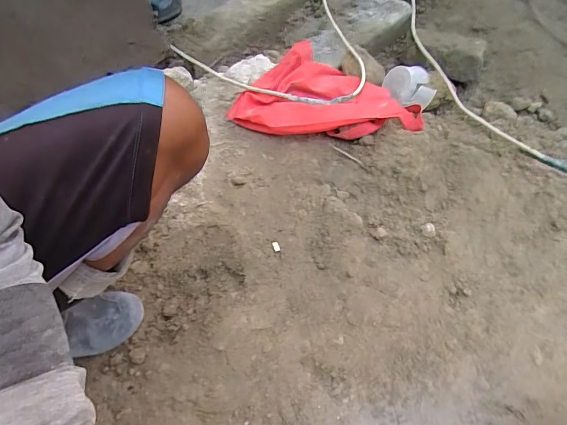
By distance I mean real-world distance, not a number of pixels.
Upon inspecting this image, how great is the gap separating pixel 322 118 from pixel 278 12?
39.3cm

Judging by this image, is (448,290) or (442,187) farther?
(442,187)

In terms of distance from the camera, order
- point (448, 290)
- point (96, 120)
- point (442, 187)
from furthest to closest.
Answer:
1. point (442, 187)
2. point (448, 290)
3. point (96, 120)

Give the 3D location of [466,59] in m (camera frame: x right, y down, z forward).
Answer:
(0.430, -0.360, 0.870)

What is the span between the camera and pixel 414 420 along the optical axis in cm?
52.7

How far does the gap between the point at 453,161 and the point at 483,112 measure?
0.178 meters

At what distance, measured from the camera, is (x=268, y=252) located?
684 mm

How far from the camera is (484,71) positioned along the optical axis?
0.923 m

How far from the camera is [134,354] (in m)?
0.593

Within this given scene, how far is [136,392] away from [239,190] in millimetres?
396

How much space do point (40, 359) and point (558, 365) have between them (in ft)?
2.104

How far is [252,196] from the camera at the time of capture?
2.456 feet

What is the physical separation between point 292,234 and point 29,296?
483 mm

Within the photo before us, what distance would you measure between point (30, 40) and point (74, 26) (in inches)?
3.23

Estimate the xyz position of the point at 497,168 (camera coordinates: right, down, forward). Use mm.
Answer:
(430, -89, 744)

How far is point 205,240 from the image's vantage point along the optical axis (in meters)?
0.703

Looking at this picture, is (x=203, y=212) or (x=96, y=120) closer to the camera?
(x=96, y=120)

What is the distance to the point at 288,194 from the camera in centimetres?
76.3

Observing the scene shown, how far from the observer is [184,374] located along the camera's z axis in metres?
0.570

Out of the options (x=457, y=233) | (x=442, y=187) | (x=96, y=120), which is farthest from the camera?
(x=442, y=187)

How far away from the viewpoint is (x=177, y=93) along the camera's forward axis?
374 millimetres

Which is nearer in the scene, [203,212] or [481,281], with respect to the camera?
[481,281]

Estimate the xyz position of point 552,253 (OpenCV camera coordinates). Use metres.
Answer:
(0.462, 0.071, 0.635)
